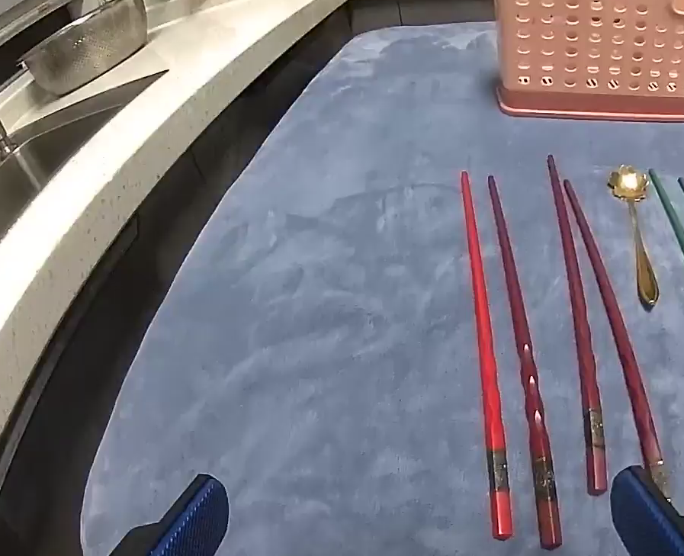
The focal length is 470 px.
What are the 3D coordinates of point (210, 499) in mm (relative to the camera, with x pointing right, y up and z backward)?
(-34, -52, -102)

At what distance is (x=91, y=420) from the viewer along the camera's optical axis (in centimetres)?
31.6

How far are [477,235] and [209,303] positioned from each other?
179 millimetres

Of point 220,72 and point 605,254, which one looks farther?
point 220,72

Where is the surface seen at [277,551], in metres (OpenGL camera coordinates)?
(-0.033, -0.122, -0.187)

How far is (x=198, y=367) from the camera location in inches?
10.69

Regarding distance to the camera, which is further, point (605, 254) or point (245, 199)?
point (245, 199)

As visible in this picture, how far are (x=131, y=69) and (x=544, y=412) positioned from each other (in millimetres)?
718

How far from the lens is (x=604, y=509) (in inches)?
6.20

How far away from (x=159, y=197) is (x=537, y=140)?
12.79 inches

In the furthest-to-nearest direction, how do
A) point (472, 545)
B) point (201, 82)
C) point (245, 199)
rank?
1. point (201, 82)
2. point (245, 199)
3. point (472, 545)

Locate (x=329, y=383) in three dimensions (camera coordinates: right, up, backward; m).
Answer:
(-0.007, -0.054, -0.239)

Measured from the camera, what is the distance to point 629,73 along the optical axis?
306mm

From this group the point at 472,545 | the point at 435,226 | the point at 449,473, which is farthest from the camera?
the point at 435,226

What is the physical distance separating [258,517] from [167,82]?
0.46 metres

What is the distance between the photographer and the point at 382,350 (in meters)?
0.24

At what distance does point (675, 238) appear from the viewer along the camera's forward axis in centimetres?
24.0

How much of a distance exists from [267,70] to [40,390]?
0.43m

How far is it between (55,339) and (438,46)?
1.626 ft

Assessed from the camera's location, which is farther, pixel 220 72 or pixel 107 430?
pixel 220 72

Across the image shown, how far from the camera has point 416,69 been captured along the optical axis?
471mm

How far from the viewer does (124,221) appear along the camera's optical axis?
352 mm

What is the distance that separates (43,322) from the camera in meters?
0.28
